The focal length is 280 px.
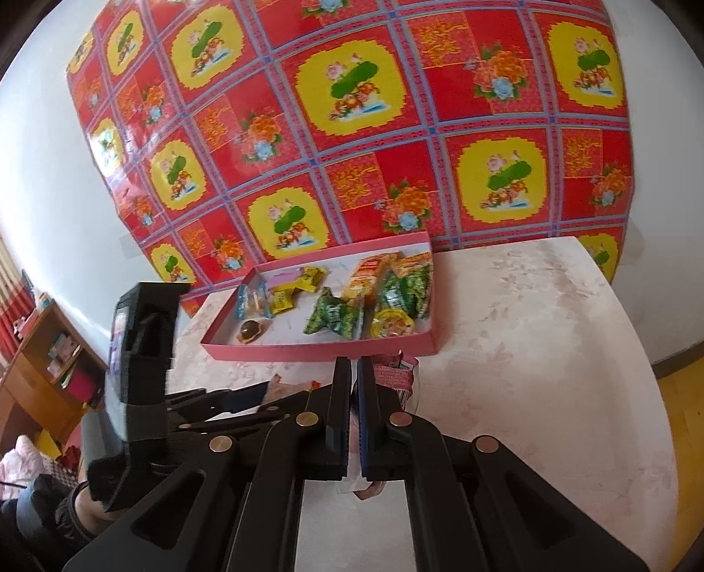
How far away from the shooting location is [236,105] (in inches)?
10.70

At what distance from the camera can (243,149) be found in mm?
313

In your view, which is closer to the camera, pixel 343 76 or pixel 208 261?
pixel 343 76

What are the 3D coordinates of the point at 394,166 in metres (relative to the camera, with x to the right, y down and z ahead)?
(0.050, -0.140, 0.301)

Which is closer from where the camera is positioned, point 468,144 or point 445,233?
point 468,144

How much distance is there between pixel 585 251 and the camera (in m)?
0.241

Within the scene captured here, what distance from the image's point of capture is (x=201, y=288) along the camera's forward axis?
49.7 cm

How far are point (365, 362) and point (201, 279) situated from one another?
1.570 feet

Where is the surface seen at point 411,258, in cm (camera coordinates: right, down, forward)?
(6.9, -3.2, 31.8)

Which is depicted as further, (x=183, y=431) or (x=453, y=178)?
(x=453, y=178)

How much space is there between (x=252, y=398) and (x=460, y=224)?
0.308 meters

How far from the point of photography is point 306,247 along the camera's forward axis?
1.307 feet

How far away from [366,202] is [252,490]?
0.331m

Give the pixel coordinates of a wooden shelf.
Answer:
(44, 351)

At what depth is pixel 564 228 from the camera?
0.290 meters

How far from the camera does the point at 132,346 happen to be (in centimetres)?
9.3

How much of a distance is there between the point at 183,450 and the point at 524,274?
0.328 meters

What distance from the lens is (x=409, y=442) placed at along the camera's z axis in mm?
68
